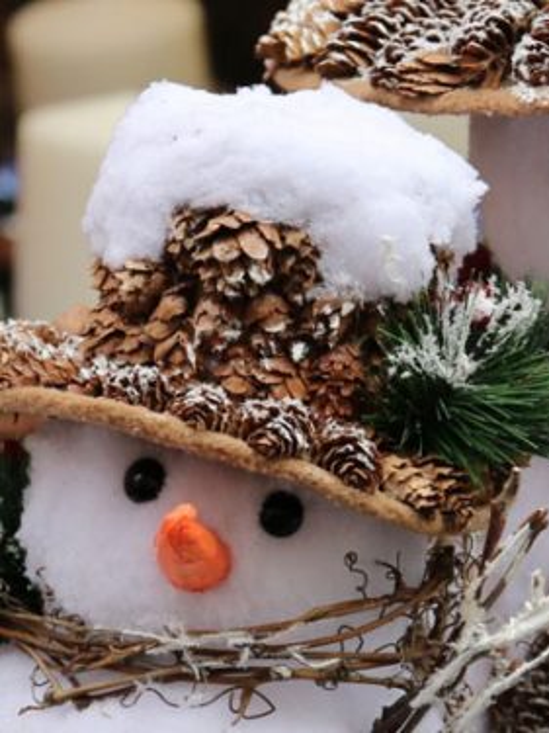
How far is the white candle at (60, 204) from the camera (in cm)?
287.7
